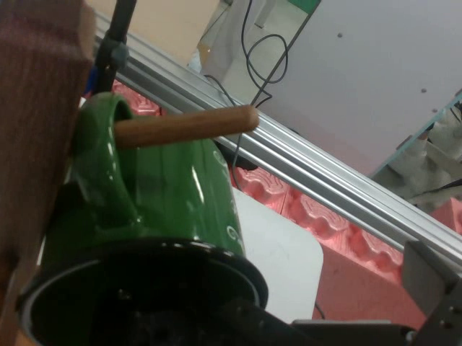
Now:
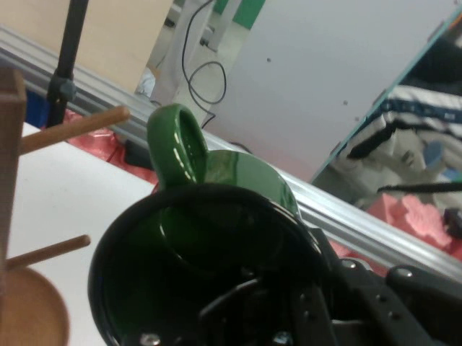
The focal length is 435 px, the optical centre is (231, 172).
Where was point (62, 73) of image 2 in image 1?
[115, 36]
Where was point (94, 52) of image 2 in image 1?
[147, 17]
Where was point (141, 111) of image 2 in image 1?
[195, 86]
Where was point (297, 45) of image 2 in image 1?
[375, 20]
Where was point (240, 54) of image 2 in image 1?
[306, 28]
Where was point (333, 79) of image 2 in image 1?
[412, 63]
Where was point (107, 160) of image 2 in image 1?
hidden
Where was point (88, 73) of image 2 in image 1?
[139, 39]
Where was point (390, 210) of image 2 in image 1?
[459, 217]
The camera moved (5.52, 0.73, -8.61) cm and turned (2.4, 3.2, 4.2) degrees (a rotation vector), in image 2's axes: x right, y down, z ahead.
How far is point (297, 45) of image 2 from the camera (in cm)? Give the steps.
Match in image 1: (375, 20)
Lens distortion: small
Corrected for the turn = (375, 20) rotated by (-2.4, -3.2, -4.2) degrees = (336, 33)
Disparity in x = 336 - 297 = 39 px
Pixels from centre = 336 - 231 = 105 px
Depth = (focal length · move right - pixels from centre · move ahead) / disparity = (435 · 5.52 - 105 · (-8.61)) / 39 = (2401.2 - (-904.05)) / 39 = 3305.25 / 39 = 84.8 cm
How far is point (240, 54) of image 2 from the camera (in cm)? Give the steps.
Match in image 1: (306, 28)
Lens distortion: small
Corrected for the turn = (306, 28) rotated by (-2.4, -3.2, -4.2) degrees = (271, 45)
Disparity in x = 271 - 240 = 31 px
Pixels from centre = 271 - 231 = 40 px
Depth = (focal length · move right - pixels from centre · move ahead) / disparity = (435 · 5.52 - 40 · (-8.61)) / 31 = (2401.2 - (-344.4)) / 31 = 2745.6 / 31 = 88.6 cm
